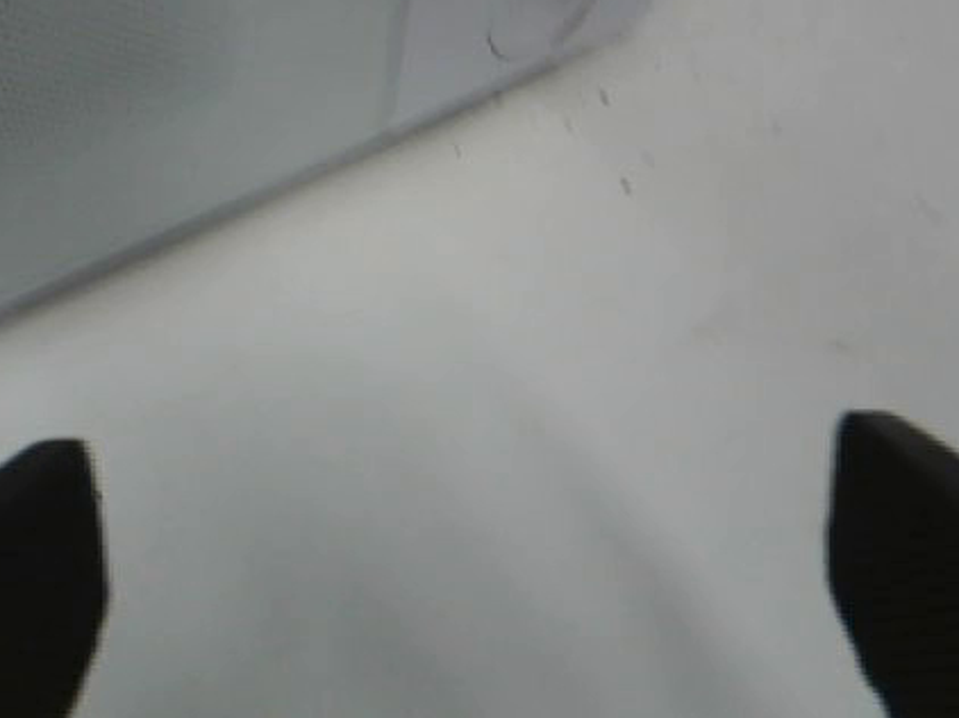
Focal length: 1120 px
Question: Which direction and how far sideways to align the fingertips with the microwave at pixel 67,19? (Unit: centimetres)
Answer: left 7.3 cm

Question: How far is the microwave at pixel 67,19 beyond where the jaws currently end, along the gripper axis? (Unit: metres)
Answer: 0.112 m

